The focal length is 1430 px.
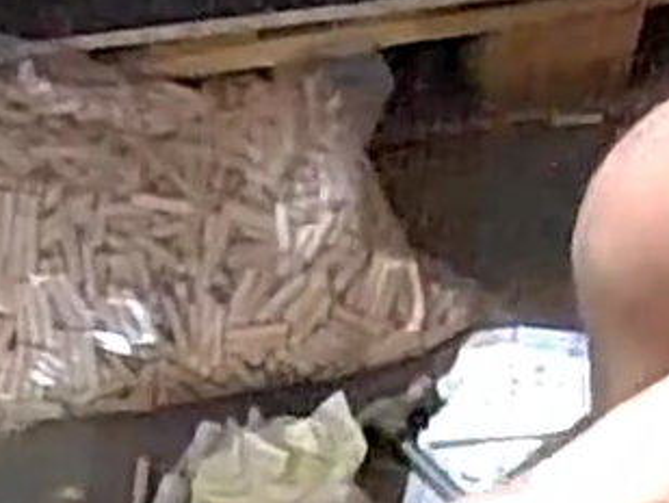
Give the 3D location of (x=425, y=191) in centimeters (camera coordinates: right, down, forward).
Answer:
(7.1, -4.7, 114.7)

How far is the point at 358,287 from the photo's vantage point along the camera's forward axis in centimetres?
93.1

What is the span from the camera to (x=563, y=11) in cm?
105.3

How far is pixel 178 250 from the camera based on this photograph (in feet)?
2.969

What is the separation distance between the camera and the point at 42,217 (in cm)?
90.0

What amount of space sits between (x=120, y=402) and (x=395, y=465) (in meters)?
0.181

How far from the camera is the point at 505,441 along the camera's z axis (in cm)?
95.3

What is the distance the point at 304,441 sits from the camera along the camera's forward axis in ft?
2.936

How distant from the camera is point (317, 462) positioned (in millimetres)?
887

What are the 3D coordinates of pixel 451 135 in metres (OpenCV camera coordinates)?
(0.089, -0.089, 1.120)

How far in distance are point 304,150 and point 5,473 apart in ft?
0.968

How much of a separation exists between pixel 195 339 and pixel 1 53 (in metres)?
0.235

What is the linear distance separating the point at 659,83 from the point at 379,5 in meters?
0.256

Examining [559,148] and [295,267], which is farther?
[559,148]

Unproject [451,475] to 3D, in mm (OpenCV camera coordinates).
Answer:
(75, 145, 934)

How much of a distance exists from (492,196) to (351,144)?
193 millimetres

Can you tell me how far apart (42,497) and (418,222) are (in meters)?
0.396

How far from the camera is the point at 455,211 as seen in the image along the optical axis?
116.5cm

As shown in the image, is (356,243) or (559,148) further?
(559,148)

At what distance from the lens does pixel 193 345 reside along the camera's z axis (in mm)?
900

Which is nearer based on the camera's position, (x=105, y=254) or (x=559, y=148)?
(x=105, y=254)
